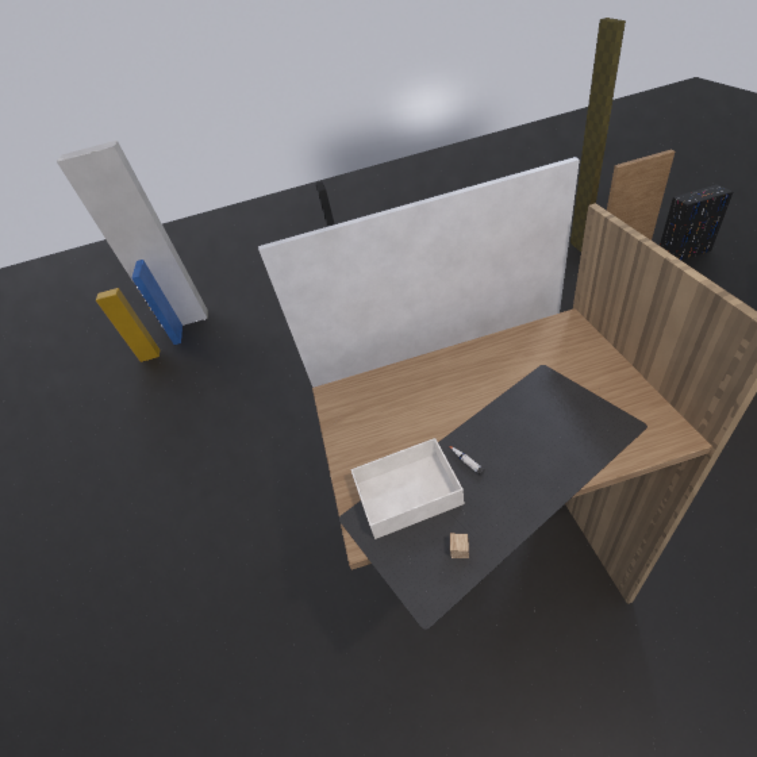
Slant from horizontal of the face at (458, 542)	1°
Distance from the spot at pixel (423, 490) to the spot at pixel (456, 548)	0.170m
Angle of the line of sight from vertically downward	46°
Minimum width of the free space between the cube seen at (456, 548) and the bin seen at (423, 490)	0.067m
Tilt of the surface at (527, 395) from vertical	90°
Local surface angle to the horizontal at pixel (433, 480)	0°
